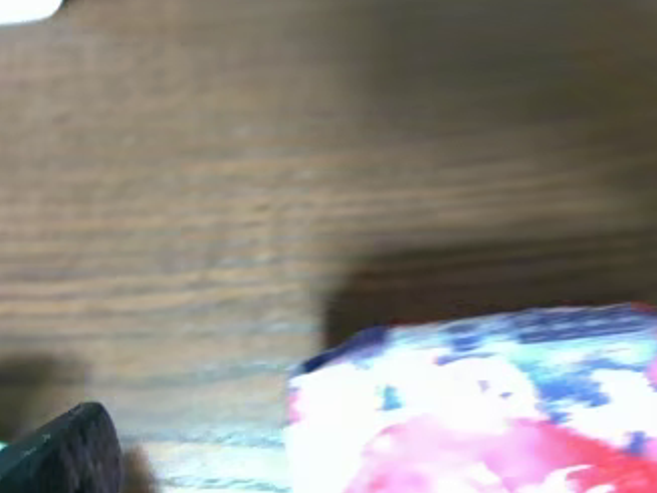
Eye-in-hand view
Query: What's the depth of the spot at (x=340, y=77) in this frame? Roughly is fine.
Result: It's roughly 0.24 metres from the lens.
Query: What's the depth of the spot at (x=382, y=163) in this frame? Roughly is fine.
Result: It's roughly 0.23 metres from the lens.
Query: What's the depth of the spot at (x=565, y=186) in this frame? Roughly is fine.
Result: It's roughly 0.23 metres from the lens.
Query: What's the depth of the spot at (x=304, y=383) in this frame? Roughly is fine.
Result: It's roughly 0.18 metres from the lens.
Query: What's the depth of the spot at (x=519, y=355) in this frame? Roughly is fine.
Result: It's roughly 0.17 metres from the lens.
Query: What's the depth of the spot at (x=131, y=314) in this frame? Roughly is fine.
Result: It's roughly 0.24 metres from the lens.
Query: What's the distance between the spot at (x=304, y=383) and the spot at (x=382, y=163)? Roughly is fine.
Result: About 0.09 metres, straight-line.
